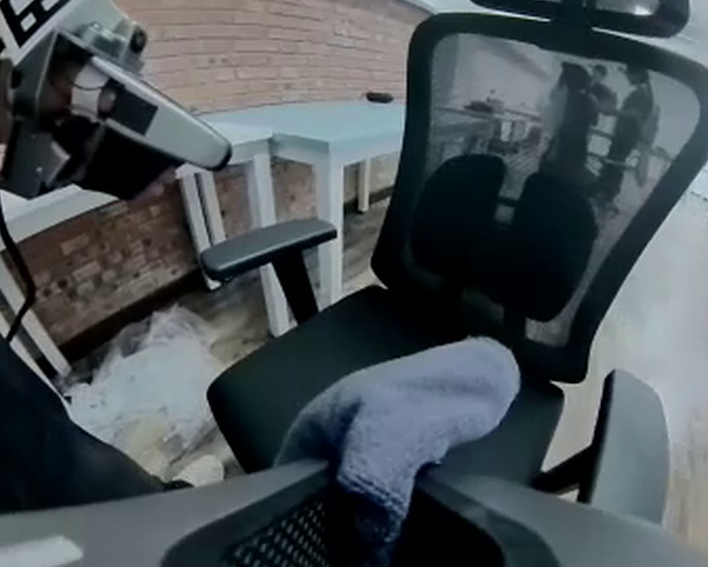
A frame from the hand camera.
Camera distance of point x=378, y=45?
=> about 171.9 cm
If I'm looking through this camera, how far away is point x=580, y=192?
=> about 40.5 cm
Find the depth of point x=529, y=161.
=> about 44.6 cm
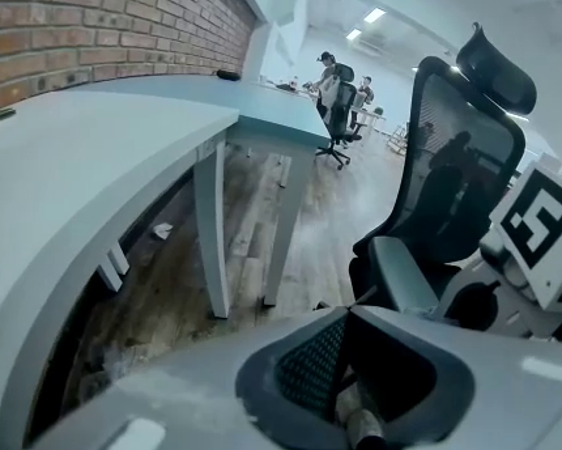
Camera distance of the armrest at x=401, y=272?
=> about 26.2 cm
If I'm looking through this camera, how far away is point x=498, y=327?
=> about 9.0 cm
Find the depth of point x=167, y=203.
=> about 128.8 cm
